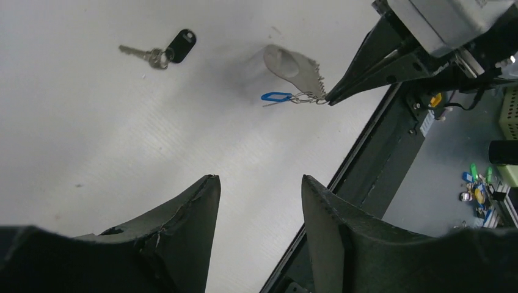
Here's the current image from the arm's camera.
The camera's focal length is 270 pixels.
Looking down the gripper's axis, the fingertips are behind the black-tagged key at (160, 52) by 20.4 cm.
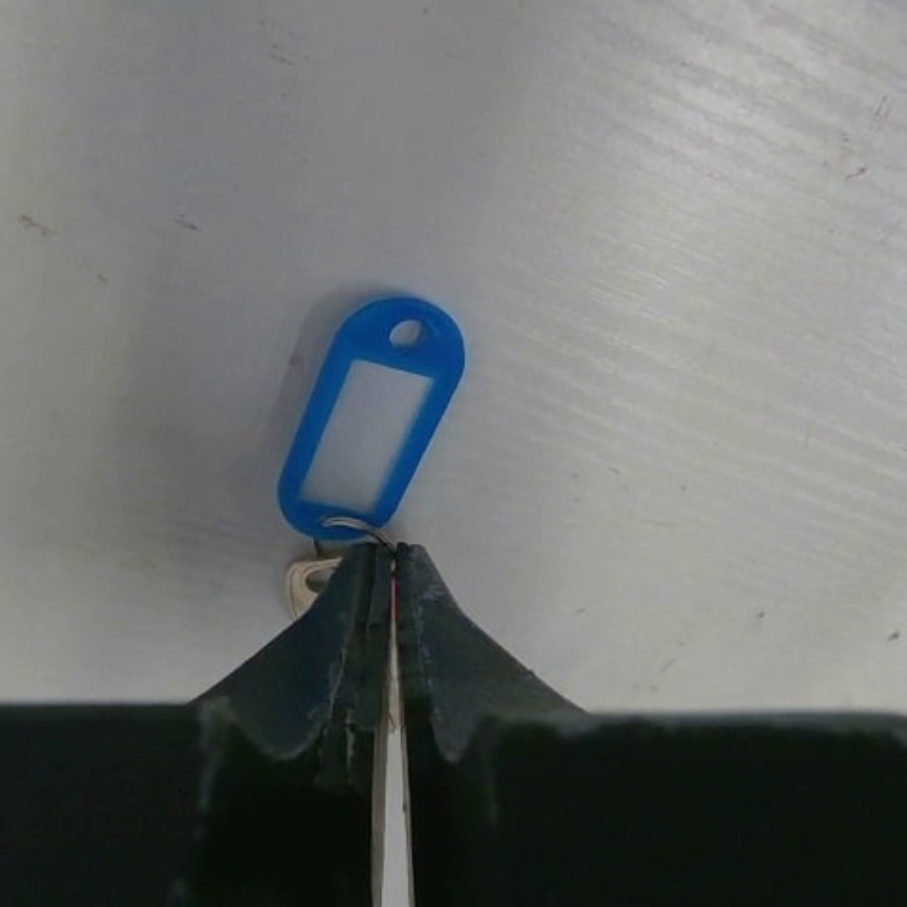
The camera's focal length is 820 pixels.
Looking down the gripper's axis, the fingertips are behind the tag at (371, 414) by 1.4 cm.
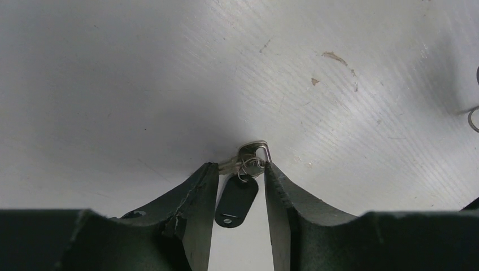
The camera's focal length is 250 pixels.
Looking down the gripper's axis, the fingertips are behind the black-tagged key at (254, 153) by 1.0 cm.
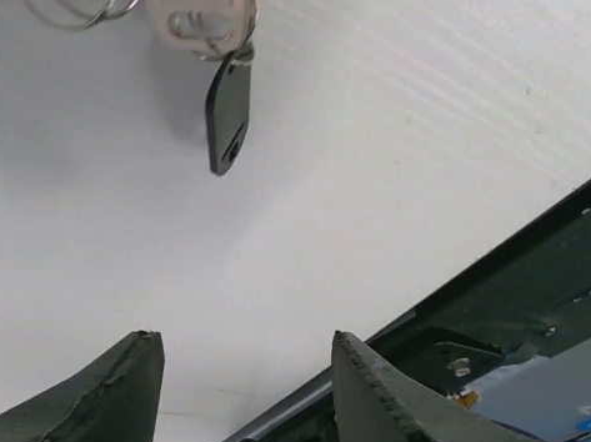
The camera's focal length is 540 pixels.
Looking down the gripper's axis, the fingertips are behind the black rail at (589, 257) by 9.6 cm.
